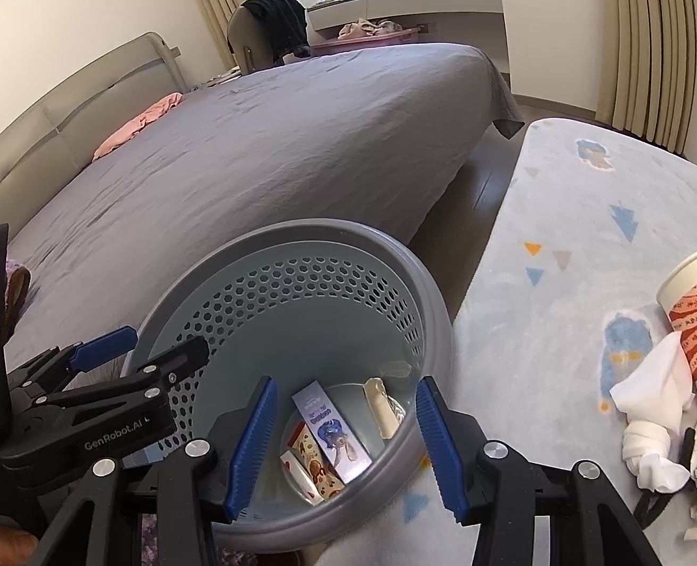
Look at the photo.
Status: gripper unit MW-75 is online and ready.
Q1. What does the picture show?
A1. Black gripper jaws with blue pads are in front of a grey bin holding a few pieces of packaging, with a grey-covered bed behind it and a patterned pale cloth to the right.

Q2. Which has more distance from the camera: point (176, 149) or point (95, 434)?
A2. Point (176, 149).

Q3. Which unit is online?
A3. MW-75

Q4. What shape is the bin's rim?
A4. The bin's rim is round.

Q5. Say which is nearer to the lens: point (263, 115) or the light blue blanket located at (584, 225).
A5. The light blue blanket located at (584, 225).

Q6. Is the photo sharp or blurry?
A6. Mostly sharp

